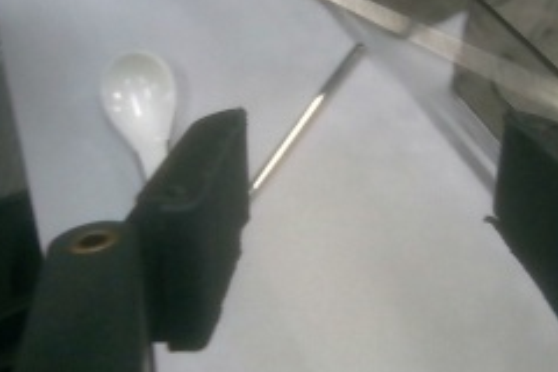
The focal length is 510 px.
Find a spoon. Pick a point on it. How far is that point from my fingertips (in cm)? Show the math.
Where the fingertips would meet: at (367, 141), depth ≈ 11.2 cm
Spoon: at (138, 80), depth ≈ 30.2 cm
Ahead = object depth − fingertip depth = 30.2 − 11.2 = 19.0 cm
Right of the fingertips ≈ -12.2 cm
Down from the fingertips ≈ -2.5 cm
Straight-line distance = √(ahead² + right² + down²) = √(19.0² + (-12.2)² + (-2.5)²) = 22.7 cm
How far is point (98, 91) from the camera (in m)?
0.320
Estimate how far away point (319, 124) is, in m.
0.300
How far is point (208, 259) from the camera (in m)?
0.069
